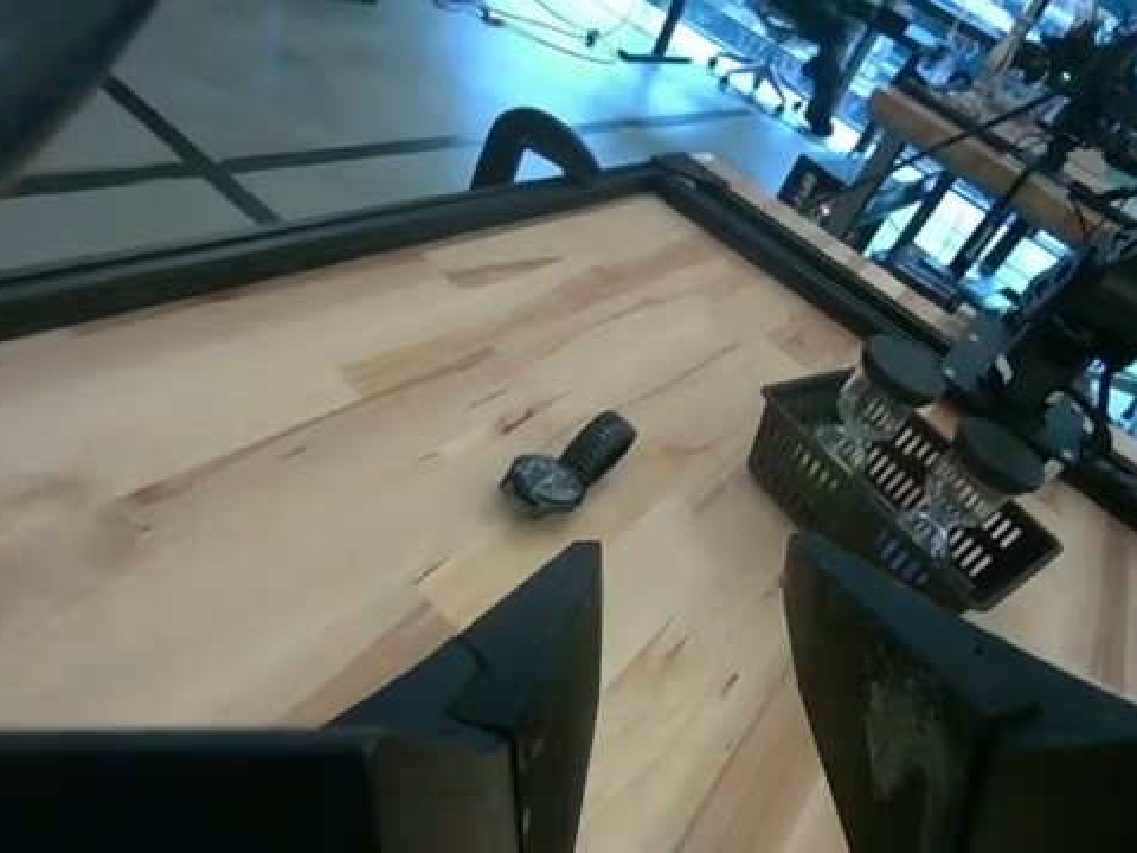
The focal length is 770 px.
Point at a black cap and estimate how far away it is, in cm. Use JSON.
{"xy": [898, 366], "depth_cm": 38.8}
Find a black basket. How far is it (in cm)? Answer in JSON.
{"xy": [846, 505], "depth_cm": 39.4}
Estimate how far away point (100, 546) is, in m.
0.262
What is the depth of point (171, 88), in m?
2.241
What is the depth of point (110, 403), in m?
0.305
